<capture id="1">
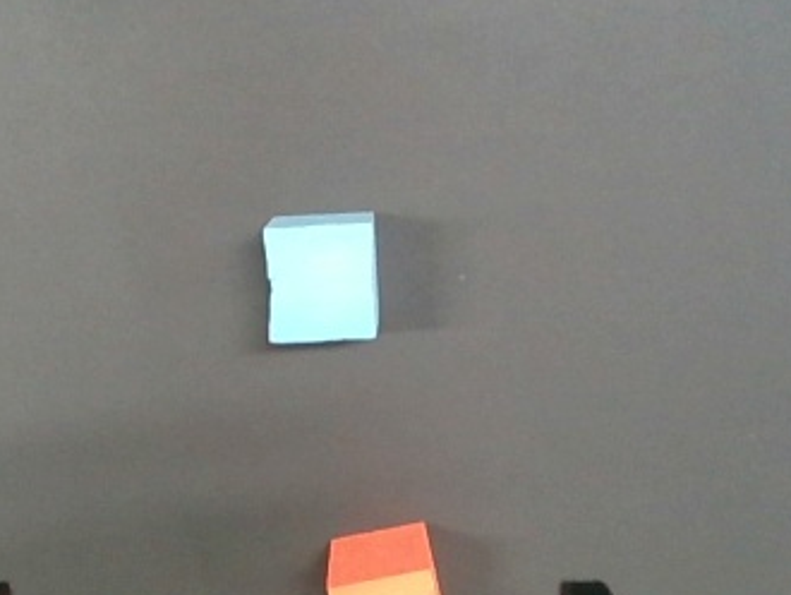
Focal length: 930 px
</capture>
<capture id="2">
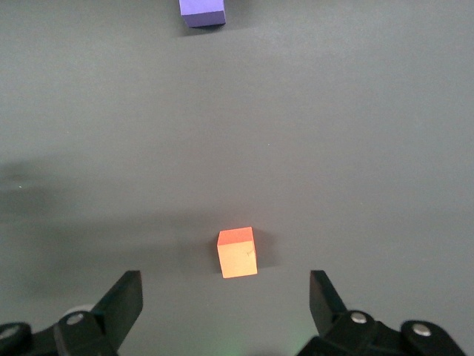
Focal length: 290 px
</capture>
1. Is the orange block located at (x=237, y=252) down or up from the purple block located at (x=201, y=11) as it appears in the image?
Down.
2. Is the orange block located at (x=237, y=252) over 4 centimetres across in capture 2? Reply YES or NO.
YES.
